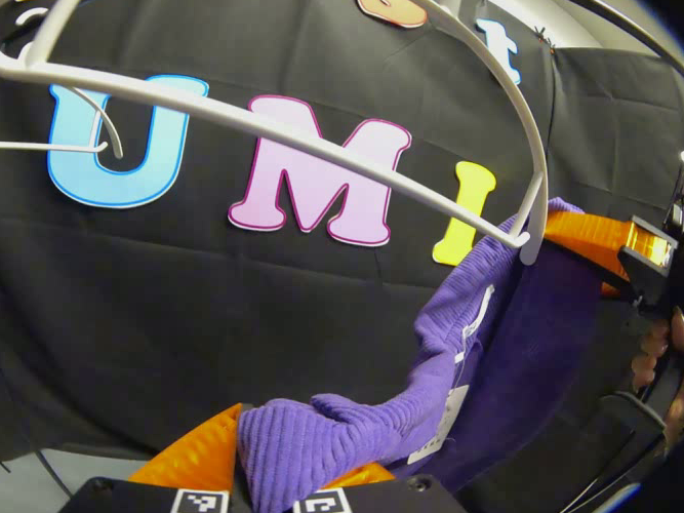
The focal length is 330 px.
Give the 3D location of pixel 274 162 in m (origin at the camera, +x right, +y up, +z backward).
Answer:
(-0.119, 0.197, -0.573)

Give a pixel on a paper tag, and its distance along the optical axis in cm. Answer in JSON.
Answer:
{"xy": [449, 409], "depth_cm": 17.5}

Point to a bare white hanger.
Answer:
(259,122)

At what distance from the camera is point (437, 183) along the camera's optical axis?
0.723m

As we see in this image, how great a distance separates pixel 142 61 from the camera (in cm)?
42.8

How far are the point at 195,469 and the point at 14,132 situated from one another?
0.751m

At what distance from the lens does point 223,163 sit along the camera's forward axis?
54.0 cm

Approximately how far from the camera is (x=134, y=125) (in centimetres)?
46.0

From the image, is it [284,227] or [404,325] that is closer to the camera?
[284,227]

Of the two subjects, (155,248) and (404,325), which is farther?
(404,325)

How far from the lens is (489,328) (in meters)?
0.179

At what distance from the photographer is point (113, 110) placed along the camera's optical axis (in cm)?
43.5

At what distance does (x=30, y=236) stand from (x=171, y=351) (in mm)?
407

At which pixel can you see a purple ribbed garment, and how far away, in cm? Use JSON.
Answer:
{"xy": [321, 439], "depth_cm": 8.6}

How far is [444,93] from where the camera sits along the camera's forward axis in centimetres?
67.1

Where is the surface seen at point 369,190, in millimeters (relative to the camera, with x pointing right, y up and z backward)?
(60, 151, -656)

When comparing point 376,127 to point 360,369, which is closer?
point 376,127

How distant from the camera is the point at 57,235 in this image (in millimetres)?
443

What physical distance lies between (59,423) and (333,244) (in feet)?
3.033

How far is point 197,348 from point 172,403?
0.198 meters
